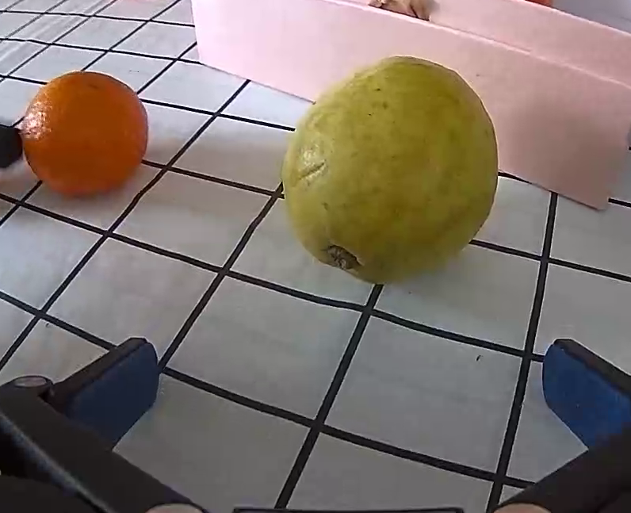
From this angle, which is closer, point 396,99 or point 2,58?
point 396,99

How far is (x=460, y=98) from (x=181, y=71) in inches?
6.68

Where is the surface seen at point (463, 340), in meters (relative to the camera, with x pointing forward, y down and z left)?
(0.160, 0.024, -0.041)

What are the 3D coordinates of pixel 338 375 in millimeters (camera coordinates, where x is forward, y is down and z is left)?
(155, 31, -6)

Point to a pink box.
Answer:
[422, 45]

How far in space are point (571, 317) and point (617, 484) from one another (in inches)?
4.25

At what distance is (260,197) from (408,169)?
7.7cm

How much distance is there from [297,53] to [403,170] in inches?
4.49

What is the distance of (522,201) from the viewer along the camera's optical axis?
0.653 feet

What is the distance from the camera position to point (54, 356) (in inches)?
6.36

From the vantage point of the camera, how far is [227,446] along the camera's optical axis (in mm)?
142

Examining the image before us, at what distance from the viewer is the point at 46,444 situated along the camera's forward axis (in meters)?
0.072

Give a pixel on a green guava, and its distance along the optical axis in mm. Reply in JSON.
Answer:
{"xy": [390, 168], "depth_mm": 142}

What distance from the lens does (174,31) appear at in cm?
30.8

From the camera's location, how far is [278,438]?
14.3cm

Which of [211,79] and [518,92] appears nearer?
[518,92]

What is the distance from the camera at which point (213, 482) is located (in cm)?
13.5

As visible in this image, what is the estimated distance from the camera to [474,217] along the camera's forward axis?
153mm

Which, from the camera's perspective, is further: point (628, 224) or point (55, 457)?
point (628, 224)
